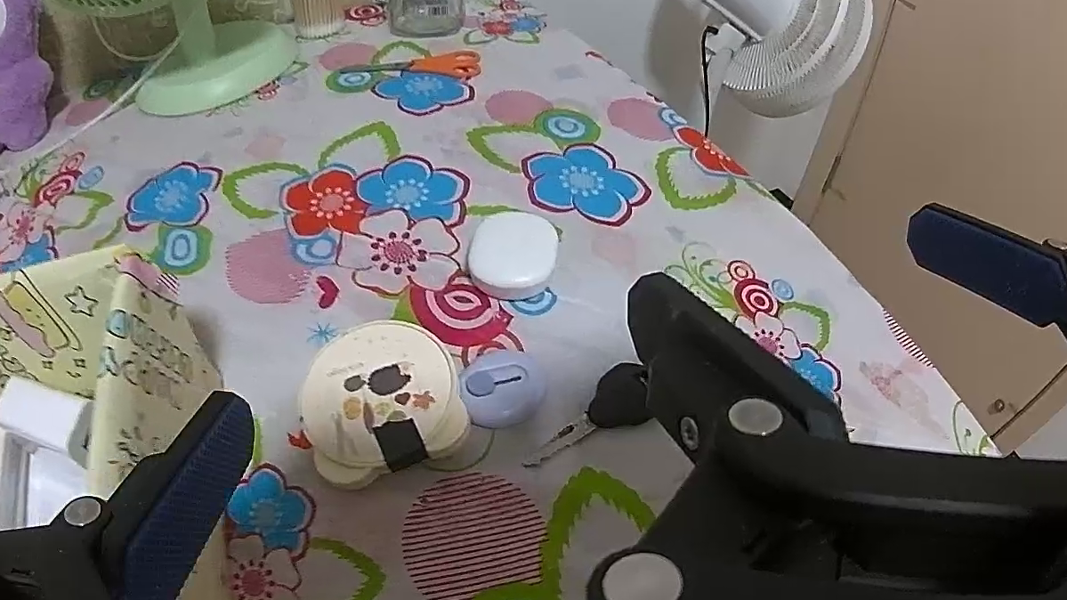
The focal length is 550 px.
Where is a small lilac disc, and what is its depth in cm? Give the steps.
Pixel: (505, 390)
Endpoints: (464, 401), (541, 375)
Size in pixels = √((541 − 464)² + (401 − 375)²) = 81 px
True size ≈ 3.7 cm
Distance = focal length × true size ÷ size in pixels = 550 × 3.7 ÷ 81 = 25.1 cm
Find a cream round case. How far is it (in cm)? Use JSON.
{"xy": [383, 403], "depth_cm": 22.7}
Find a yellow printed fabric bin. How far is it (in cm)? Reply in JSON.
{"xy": [22, 332], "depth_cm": 17.8}
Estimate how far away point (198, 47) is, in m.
0.457
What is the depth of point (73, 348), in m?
0.191
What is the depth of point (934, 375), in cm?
23.2
